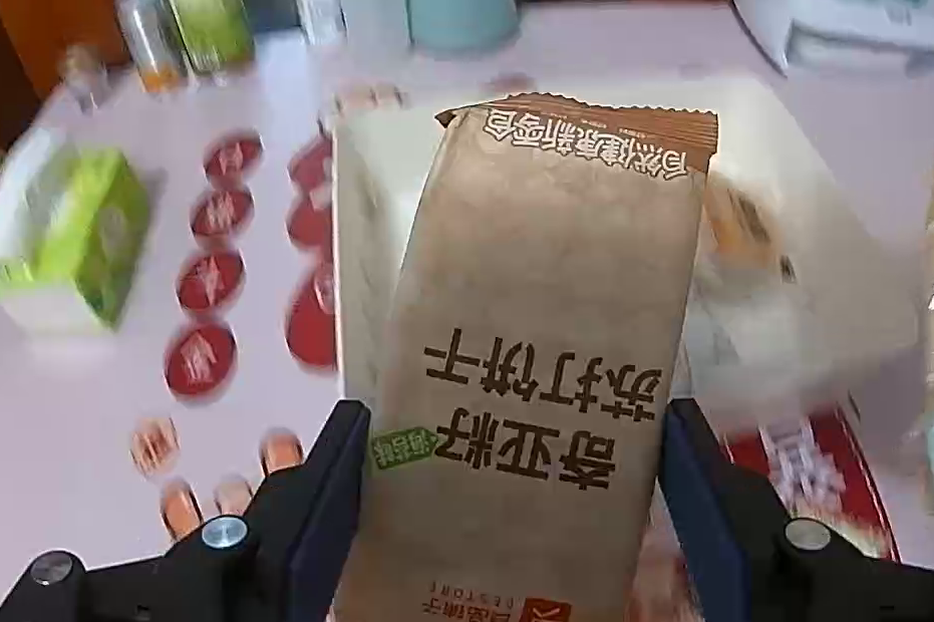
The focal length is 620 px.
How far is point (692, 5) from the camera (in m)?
0.67
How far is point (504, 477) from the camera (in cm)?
10.6
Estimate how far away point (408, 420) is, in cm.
10.7
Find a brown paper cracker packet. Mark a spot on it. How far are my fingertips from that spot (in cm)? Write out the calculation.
Where the fingertips would meet: pixel (505, 419), depth ≈ 13.1 cm
Brown paper cracker packet: pixel (540, 381), depth ≈ 11.0 cm
Forward = object depth − fingertip depth = 11.0 − 13.1 = -2.1 cm
Right of the fingertips ≈ 0.6 cm
Down from the fingertips ≈ -1.3 cm
Straight-line distance = √(forward² + right² + down²) = √((-2.1)² + 0.6² + (-1.3)²) = 2.5 cm
